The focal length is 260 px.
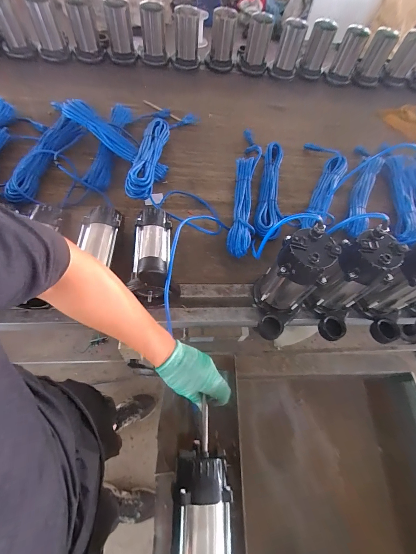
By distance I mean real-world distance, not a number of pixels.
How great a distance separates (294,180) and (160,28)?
794mm

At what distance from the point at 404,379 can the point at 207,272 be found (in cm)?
53.8

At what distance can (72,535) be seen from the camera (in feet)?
1.069

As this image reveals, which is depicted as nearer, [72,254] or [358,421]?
[72,254]

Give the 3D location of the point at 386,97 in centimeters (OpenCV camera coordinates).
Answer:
(72.7, -73.2, 107.6)

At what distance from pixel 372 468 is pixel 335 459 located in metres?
0.079

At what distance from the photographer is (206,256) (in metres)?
0.711

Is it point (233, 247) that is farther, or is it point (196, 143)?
point (196, 143)

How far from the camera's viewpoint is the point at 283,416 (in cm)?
70.7

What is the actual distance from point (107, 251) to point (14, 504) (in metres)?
0.499

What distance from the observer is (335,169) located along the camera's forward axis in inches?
32.34

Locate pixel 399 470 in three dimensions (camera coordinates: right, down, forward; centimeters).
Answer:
(42.9, 43.6, 59.3)

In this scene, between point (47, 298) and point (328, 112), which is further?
point (328, 112)

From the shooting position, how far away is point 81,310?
0.391m

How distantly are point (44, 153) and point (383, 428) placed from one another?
3.743 ft

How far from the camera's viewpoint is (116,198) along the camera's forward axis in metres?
0.774

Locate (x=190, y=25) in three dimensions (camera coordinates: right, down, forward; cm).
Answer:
(-6.4, -90.1, 94.7)

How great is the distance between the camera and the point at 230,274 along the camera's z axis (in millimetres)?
695

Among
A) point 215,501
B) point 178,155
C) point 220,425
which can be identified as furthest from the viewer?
point 178,155

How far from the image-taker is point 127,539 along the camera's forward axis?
39.38 inches

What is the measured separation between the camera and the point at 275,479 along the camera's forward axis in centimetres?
66.1

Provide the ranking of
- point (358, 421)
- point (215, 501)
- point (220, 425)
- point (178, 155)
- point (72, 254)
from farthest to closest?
point (178, 155) > point (358, 421) > point (220, 425) > point (215, 501) > point (72, 254)

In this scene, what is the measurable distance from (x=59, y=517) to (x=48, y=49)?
135.2 centimetres
